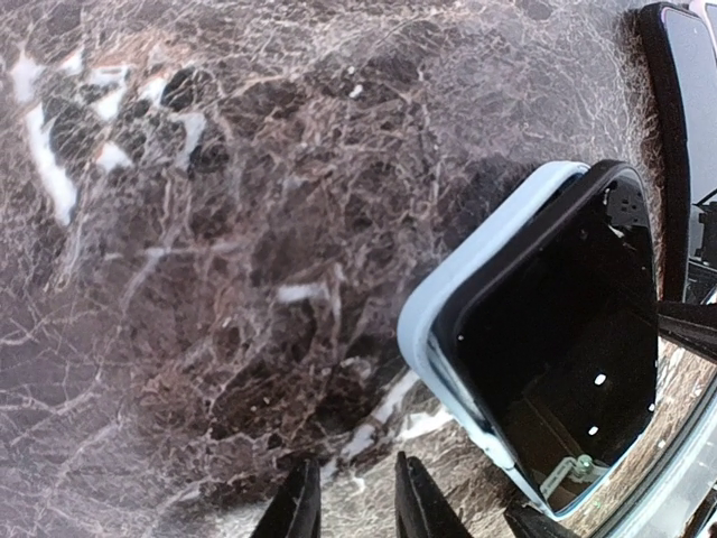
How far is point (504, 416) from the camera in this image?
0.090 m

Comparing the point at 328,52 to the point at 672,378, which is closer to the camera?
the point at 328,52

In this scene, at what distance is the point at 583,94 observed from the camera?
0.100m

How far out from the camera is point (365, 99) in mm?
79

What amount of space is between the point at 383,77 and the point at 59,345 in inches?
3.70

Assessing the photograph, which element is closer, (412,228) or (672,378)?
(412,228)

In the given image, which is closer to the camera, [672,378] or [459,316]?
[459,316]

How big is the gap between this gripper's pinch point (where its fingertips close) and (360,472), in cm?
0.9

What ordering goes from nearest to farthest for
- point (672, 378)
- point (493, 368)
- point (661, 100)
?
point (493, 368) → point (661, 100) → point (672, 378)

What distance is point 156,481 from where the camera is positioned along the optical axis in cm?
8.1

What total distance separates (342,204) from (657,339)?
0.424ft

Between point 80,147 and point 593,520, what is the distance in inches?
12.00

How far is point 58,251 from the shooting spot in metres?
0.064

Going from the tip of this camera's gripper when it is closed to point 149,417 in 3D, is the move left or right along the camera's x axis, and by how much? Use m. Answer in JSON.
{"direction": "left", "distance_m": 0.049}

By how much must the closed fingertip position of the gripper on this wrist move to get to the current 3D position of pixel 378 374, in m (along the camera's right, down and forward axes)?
(0.005, -0.028, 0.002)

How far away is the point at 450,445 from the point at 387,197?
0.079m

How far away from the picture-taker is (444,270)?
0.284 ft

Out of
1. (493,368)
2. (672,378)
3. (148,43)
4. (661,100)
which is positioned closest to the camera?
(148,43)

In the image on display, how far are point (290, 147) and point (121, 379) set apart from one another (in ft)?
0.207

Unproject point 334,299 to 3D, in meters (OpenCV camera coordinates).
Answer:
(-0.003, 0.007, 0.086)

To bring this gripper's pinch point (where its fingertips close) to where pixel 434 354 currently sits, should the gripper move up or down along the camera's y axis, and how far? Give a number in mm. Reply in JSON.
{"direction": "up", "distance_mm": 35}

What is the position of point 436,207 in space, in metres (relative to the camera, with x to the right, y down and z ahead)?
(0.021, -0.015, 0.090)

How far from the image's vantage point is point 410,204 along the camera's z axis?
0.088 meters

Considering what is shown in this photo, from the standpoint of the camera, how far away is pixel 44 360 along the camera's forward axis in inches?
2.61

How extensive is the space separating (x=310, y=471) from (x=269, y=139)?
7.6cm

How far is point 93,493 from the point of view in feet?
0.247

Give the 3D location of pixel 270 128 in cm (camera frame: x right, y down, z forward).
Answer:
(-1.6, -2.9, 7.4)
